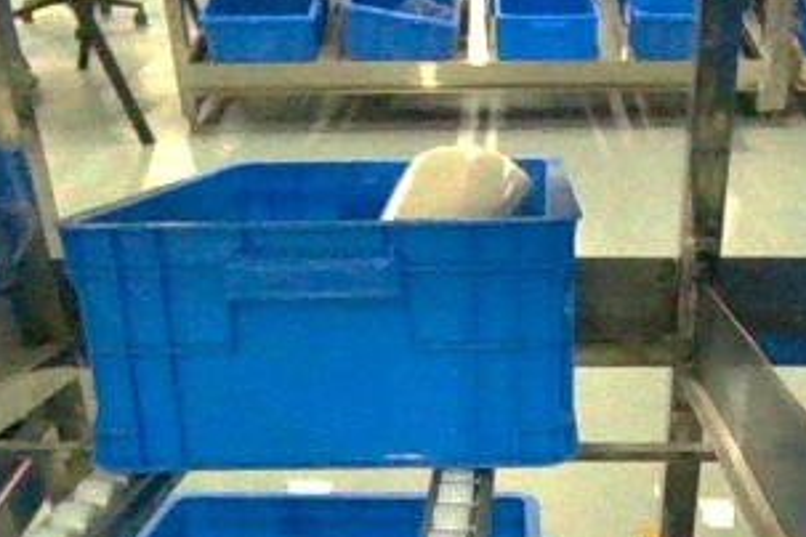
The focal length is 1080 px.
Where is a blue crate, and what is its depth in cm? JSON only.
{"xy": [381, 344], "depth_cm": 66.3}
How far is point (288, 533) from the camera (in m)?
1.27
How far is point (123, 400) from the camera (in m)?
0.67
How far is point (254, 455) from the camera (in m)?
0.69
